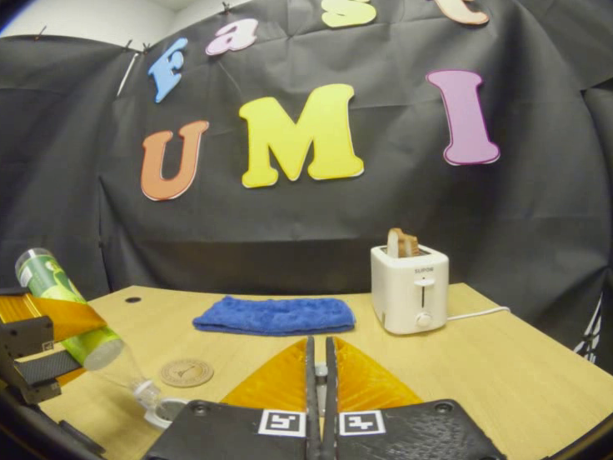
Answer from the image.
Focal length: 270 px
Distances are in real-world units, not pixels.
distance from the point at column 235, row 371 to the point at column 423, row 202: 55.4 cm.
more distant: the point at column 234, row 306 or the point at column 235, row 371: The point at column 234, row 306.
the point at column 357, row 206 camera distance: 63.6 cm.
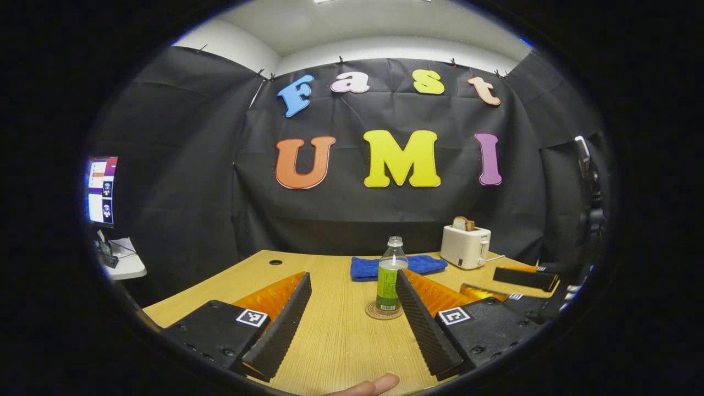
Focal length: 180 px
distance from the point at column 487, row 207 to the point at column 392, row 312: 70.6 cm.
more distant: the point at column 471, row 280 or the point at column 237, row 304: The point at column 471, row 280.
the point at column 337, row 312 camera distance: 29.1 cm.
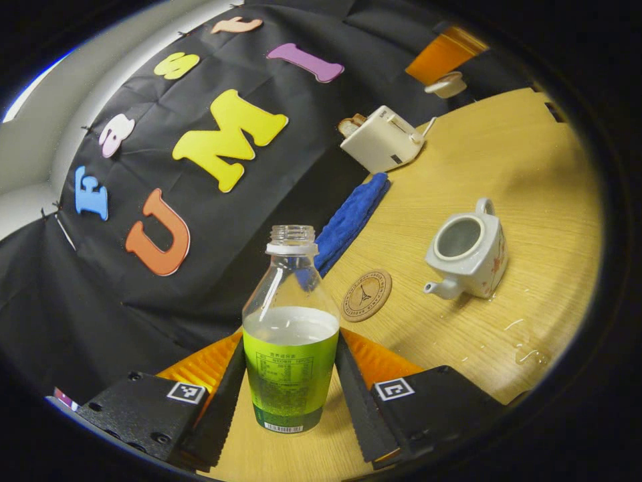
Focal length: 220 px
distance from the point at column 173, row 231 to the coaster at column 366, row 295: 62.6 cm.
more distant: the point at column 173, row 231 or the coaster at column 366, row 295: The point at column 173, row 231.
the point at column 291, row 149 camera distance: 57.5 cm.
